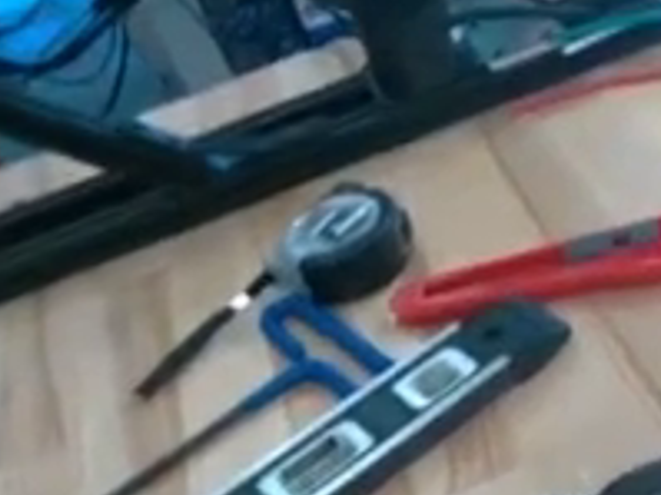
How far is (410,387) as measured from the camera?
43.6 centimetres

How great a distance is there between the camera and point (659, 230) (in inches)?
18.09

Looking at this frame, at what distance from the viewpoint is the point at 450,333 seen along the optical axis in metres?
0.456

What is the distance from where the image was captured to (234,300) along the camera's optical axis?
567mm

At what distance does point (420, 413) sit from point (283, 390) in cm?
8.5

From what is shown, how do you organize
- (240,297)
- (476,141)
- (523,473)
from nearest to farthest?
(523,473) < (240,297) < (476,141)

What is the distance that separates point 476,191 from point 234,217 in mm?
145

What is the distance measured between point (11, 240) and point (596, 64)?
35.3cm

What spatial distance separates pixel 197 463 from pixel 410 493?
0.338 feet

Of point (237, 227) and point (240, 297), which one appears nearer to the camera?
point (240, 297)

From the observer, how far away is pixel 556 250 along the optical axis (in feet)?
1.571

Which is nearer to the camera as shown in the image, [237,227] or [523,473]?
[523,473]

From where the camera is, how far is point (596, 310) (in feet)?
1.487

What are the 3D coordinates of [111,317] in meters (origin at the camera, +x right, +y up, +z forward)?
(-0.108, -0.037, 0.595)

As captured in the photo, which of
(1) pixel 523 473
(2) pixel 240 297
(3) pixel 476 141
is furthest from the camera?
(3) pixel 476 141

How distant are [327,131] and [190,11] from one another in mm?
1363

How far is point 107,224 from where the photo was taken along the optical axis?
645 mm

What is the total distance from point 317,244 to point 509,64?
0.179 m

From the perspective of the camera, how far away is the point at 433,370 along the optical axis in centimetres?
44.0

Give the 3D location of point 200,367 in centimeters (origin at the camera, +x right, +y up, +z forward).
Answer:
(-5.8, -5.6, 52.7)

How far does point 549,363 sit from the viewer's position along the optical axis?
17.18 inches

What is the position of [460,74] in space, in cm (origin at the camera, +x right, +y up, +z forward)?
(7.6, 9.9, 63.6)

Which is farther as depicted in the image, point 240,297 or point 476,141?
point 476,141
